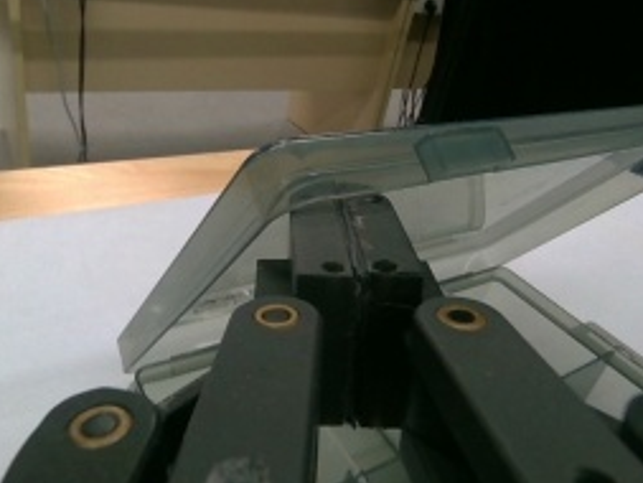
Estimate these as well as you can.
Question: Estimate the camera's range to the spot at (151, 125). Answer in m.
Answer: around 2.11 metres

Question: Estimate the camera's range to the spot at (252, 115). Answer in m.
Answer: around 2.39 metres

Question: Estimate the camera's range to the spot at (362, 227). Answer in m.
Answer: around 0.09 metres

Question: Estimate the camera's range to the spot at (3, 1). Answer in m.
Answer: around 1.30 metres

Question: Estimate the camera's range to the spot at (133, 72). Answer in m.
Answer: around 1.48 metres

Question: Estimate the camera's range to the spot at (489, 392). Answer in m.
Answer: around 0.06 metres

